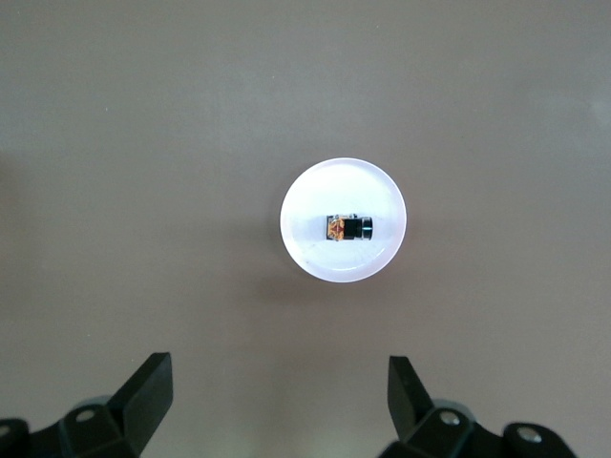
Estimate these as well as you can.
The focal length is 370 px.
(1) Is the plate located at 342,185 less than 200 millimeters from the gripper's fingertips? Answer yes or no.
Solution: no
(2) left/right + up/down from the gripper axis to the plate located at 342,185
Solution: 66 millimeters to the right; 81 millimeters up
